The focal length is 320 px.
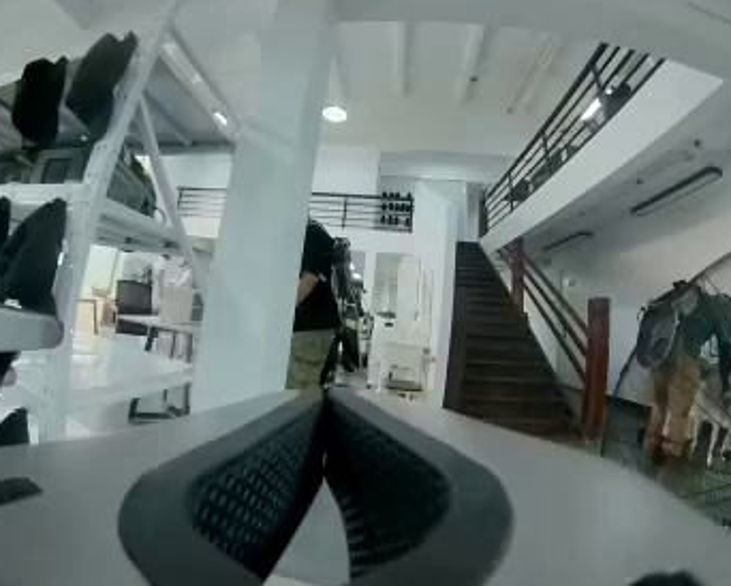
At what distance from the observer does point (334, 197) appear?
22.682 feet

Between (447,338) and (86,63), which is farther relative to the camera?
(447,338)

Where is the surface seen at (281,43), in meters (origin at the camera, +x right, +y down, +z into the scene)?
(-0.307, -0.923, 0.939)

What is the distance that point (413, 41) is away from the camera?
504.4cm

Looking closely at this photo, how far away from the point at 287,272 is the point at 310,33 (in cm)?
90.3

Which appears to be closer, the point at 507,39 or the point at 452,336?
the point at 452,336

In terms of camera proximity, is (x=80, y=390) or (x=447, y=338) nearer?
(x=80, y=390)

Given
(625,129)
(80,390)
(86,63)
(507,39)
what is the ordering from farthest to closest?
1. (507,39)
2. (625,129)
3. (80,390)
4. (86,63)

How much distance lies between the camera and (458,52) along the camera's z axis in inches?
206.04

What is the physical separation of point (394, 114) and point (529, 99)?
326.9 centimetres

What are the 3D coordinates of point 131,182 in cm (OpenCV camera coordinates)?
(-68.9, -29.7, 75.9)

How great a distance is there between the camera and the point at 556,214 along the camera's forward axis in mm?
3827

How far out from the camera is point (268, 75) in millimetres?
932

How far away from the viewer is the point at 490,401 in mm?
3284

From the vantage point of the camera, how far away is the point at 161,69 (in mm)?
617

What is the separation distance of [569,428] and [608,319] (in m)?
1.118

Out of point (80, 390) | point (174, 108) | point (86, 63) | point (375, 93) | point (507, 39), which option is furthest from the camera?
point (375, 93)

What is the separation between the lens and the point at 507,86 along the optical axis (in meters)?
6.092

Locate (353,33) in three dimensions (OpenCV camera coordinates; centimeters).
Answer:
(-12.2, -476.3, 470.5)

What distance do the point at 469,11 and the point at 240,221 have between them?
1.392m

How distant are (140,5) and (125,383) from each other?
2.085 metres

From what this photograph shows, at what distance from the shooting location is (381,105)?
6.934 meters

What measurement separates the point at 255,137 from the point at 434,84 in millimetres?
7089
